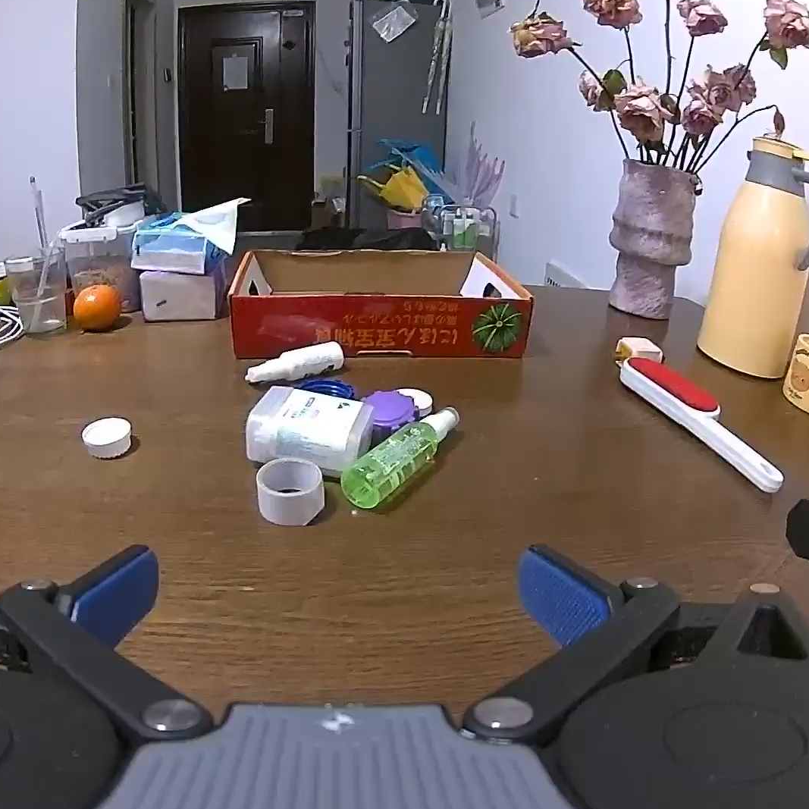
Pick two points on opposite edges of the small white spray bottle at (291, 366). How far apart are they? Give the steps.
Actual size: about 10.2 cm
Edges: (246, 378), (343, 353)
Size in pixels = sqrt((343 - 246)^2 + (378 - 353)^2) = 100 px
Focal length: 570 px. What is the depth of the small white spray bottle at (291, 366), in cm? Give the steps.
Depth = focal length * actual size / size in pixels = 570 * 10.2 / 100 = 58.1 cm
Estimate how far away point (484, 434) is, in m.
0.479
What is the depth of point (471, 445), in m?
0.465
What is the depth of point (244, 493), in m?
0.404
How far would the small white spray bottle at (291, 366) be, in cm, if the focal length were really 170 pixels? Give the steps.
Depth = focal length * actual size / size in pixels = 170 * 10.2 / 100 = 17.3 cm
